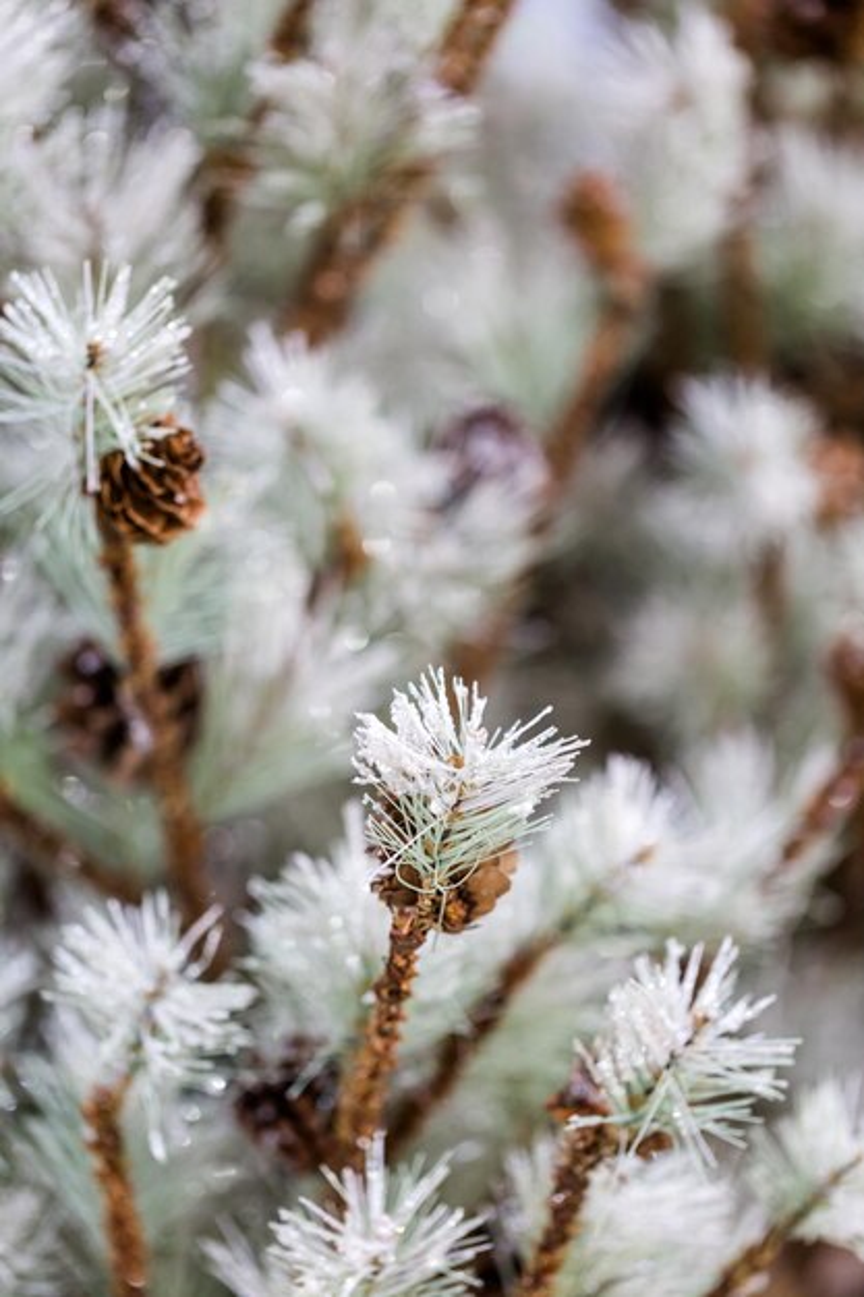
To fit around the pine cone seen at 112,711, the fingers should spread 0.045 m.
